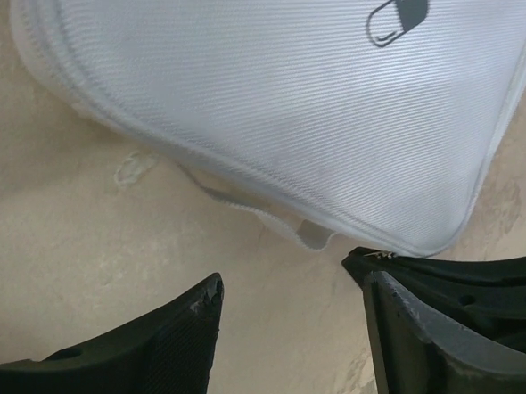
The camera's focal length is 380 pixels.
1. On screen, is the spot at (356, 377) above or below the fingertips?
below
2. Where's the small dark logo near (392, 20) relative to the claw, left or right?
right
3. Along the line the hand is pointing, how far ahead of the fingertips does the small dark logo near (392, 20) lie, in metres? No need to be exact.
approximately 0.11 metres
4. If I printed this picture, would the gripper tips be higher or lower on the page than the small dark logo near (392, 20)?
lower
